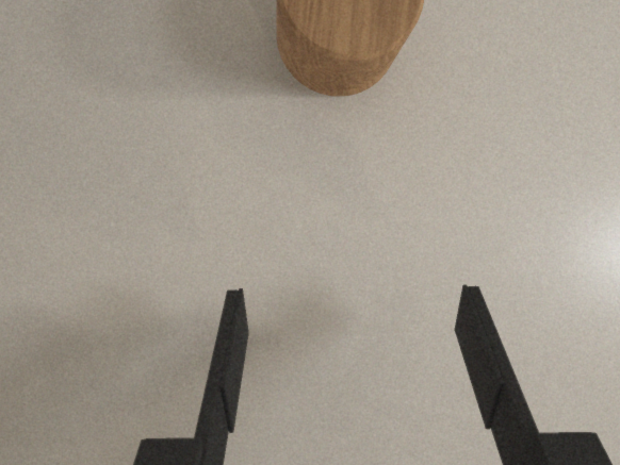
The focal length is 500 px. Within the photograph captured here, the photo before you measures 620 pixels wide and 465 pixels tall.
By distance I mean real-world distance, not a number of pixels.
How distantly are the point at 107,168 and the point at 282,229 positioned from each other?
0.249 feet

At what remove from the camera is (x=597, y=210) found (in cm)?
22.1

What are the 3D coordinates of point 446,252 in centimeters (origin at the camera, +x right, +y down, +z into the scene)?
(5.9, 0.9, 21.5)

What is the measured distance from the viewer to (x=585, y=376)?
0.217 meters

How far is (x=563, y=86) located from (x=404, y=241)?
100 millimetres

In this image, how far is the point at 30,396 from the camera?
20.2cm

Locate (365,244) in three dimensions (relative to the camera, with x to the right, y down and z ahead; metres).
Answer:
(0.024, 0.005, 0.213)

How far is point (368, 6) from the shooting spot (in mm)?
172

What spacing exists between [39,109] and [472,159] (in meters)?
0.182

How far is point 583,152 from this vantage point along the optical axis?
0.221 metres

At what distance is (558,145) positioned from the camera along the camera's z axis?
0.220 m

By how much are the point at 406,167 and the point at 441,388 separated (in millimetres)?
96

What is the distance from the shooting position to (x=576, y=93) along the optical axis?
222mm

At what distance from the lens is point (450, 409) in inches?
8.38
